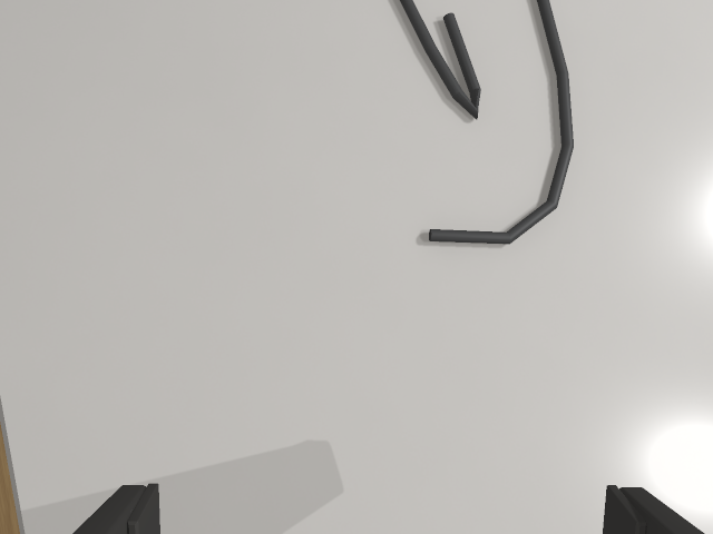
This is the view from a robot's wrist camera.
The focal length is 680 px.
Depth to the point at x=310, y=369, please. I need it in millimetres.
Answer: around 209 millimetres
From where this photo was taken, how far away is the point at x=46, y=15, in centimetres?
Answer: around 22.4 centimetres
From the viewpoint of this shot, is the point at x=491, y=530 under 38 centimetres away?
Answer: yes
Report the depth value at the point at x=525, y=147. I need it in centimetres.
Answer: around 23.3 centimetres
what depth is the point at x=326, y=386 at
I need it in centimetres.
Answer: around 20.9 centimetres
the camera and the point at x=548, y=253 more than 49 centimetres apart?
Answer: no
